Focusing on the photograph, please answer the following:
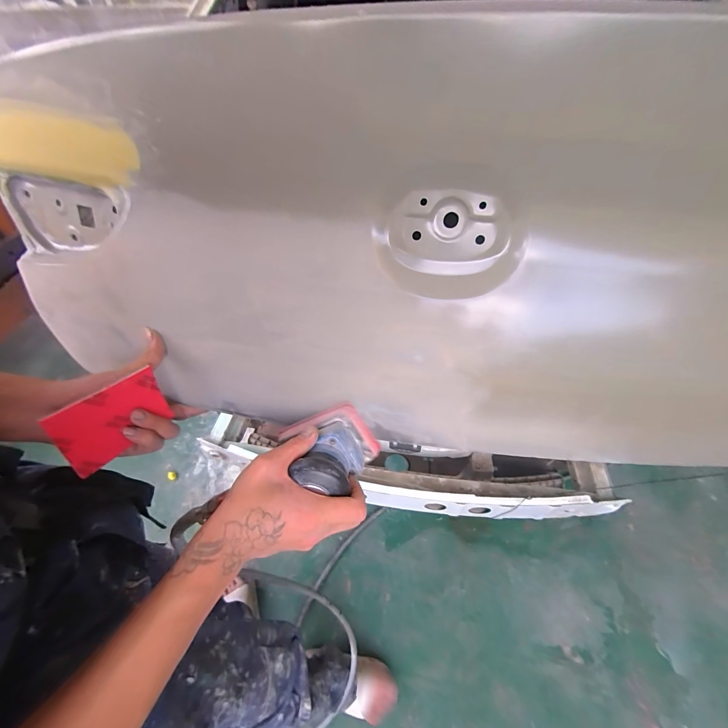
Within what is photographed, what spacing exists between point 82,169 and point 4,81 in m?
0.09

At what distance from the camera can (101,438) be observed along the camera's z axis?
0.32m

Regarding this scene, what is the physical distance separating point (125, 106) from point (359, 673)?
125.0 centimetres

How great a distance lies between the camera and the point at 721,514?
113.9 centimetres

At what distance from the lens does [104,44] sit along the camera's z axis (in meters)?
0.25

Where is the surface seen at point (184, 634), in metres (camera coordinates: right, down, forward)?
(-0.139, 0.208, 0.248)

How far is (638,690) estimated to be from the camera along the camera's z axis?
87.3 centimetres

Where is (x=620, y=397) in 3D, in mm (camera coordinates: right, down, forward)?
(246, 33, 309)

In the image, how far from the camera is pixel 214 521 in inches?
10.65

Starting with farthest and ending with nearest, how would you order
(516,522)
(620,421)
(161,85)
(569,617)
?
(516,522), (569,617), (620,421), (161,85)

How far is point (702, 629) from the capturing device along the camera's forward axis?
968 mm

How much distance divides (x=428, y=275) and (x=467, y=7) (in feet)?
0.57

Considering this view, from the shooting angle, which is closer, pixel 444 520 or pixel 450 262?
pixel 450 262

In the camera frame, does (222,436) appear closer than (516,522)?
Yes

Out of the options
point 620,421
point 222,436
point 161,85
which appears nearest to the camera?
point 161,85

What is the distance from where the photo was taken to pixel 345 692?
782mm

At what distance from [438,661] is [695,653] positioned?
2.451ft

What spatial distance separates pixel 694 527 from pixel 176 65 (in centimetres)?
173.1

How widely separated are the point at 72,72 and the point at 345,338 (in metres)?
0.32

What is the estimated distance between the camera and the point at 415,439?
0.36 meters

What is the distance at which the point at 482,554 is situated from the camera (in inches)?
43.08

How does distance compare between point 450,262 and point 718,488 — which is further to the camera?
point 718,488

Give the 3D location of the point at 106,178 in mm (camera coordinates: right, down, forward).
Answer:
(-260, -187, 324)
